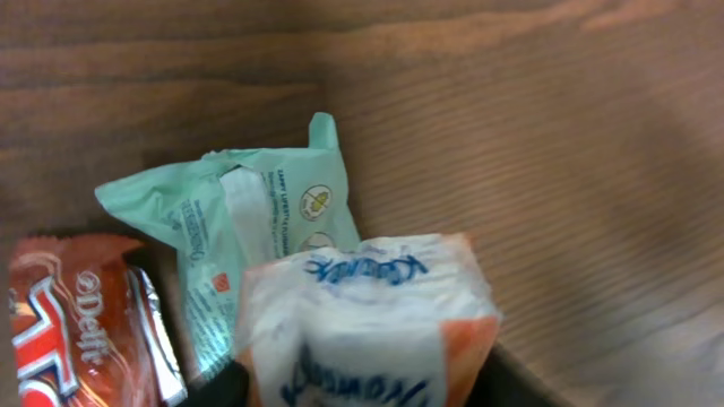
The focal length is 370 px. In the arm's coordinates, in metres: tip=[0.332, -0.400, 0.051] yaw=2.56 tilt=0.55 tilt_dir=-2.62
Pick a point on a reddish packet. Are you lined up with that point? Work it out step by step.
Reddish packet: at (94, 354)
Going straight down, the gripper lands at: (361, 333)
Gap right in the image ~ -0.069 m
Gap up in the image ~ -0.008 m
Image right, in the arm's axes = (cos(yaw), sin(yaw)) = (cos(2.56), sin(2.56)) = (-0.836, 0.549)
Image up, in the arm's axes = (-sin(yaw), cos(yaw)) = (-0.549, -0.836)
Move = gap right * image right + gap up * image up = -0.069 * (-0.836, 0.549) + (-0.008) * (-0.549, -0.836) = (0.062, -0.031) m
New position = tip + move = (0.332, -0.400) + (0.062, -0.031) = (0.394, -0.431) m
Length of the move = sqrt(0.062**2 + (-0.031)**2) = 0.069 m
Lined up (within 0.02 m)? 0.069 >= 0.02, so no
